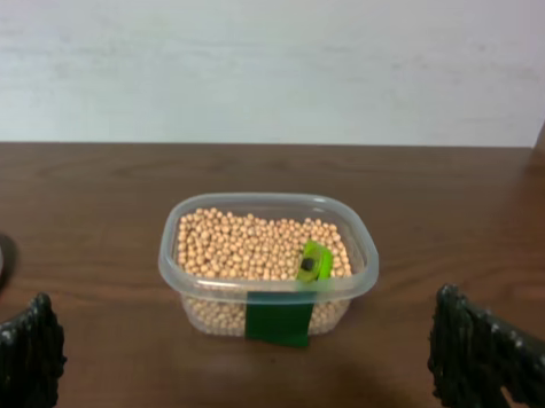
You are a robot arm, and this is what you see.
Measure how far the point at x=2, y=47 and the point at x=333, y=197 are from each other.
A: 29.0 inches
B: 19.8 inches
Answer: B
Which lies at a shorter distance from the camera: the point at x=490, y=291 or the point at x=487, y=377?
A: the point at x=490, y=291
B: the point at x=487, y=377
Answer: B
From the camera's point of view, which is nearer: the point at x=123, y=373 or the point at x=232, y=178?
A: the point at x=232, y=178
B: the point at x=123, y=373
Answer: B
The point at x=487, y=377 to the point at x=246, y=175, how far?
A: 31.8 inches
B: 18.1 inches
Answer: B
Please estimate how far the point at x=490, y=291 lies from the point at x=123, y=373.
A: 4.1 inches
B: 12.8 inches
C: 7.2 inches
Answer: B
